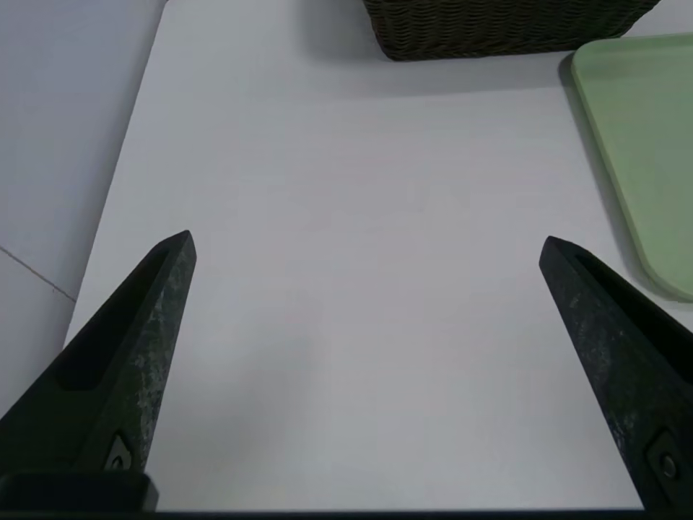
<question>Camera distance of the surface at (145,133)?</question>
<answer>44.0 cm, roughly.</answer>
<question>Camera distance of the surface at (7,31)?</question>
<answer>30.8 cm, roughly.</answer>
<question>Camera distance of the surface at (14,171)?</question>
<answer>31.3 cm, roughly.</answer>
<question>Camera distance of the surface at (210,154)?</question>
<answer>42.1 cm, roughly.</answer>
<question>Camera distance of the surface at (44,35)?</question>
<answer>34.6 cm, roughly.</answer>
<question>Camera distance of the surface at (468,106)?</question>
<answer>42.8 cm, roughly.</answer>
